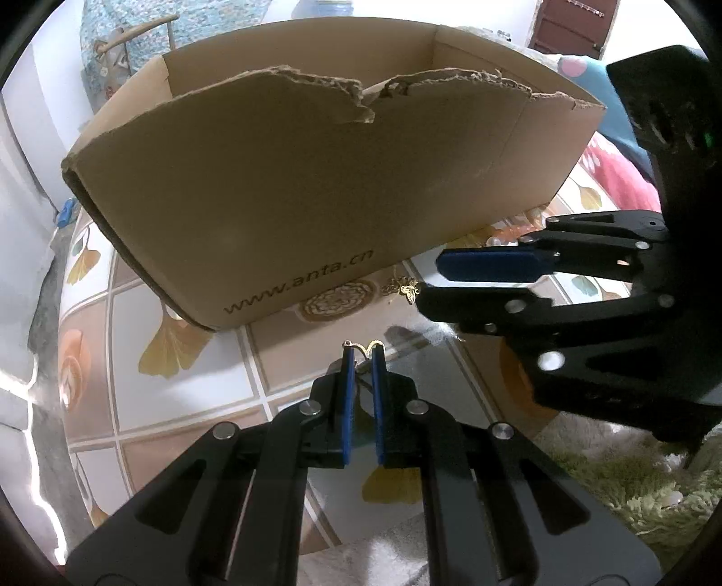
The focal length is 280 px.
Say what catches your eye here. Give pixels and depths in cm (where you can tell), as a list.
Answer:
- torn cardboard box (316,193): 8.2 cm
- glossy ginkgo-patterned tabletop (190,401): 10.7 cm
- small gold earring (363,349): 13.0 cm
- chain (409,288)

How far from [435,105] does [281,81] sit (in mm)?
48

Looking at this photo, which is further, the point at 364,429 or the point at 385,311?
the point at 385,311

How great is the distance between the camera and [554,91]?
14.5cm

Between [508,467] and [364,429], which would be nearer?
[508,467]

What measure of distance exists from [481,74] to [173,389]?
0.187m

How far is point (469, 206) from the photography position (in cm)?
14.0

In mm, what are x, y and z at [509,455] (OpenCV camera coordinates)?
(37, 43, 53)

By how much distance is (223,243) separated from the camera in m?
0.080

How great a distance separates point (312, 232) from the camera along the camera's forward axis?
0.322 ft

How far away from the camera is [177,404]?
4.15 inches

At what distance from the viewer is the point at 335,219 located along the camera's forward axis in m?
0.098

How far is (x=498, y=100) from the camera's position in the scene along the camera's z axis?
0.251 feet

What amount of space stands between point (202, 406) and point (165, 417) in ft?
0.078

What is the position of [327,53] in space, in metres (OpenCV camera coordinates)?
(-0.035, -0.228, 0.197)

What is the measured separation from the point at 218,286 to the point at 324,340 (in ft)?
0.188

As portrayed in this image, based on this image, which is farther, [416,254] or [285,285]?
[416,254]

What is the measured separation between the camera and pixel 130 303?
128 millimetres
